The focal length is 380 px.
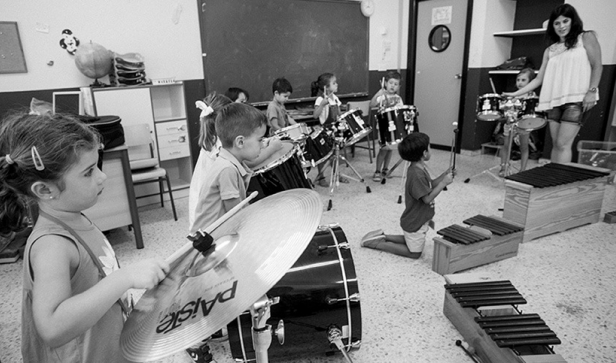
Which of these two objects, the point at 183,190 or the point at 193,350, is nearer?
the point at 193,350

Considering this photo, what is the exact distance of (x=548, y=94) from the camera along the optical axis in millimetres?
3483

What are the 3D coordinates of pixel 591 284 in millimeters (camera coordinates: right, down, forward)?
(1560, 568, 2174)

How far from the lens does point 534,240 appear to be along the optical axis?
2741mm

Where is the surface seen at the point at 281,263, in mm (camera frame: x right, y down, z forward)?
(-47, 143, 669)

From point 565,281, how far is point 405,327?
41.5 inches

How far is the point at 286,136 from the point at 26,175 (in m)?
2.26

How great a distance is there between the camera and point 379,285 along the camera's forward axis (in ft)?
7.29

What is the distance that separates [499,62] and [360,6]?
1.96 meters

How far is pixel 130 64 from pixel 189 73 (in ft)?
2.34

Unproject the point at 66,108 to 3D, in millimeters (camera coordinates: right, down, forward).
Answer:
(-2038, -615, 3174)

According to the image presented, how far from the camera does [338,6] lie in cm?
503

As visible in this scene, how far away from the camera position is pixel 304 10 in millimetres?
4744

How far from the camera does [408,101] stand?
5.98 meters

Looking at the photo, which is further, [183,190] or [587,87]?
[183,190]

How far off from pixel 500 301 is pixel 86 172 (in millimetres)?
1638

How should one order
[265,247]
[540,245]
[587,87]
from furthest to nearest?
[587,87] → [540,245] → [265,247]

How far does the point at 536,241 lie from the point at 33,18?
4311 mm

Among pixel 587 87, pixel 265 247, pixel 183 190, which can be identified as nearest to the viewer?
pixel 265 247

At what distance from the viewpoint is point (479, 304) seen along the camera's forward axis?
1649 millimetres

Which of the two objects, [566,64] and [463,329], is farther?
[566,64]

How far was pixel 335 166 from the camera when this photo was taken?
4.01 meters

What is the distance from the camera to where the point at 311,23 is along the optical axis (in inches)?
190
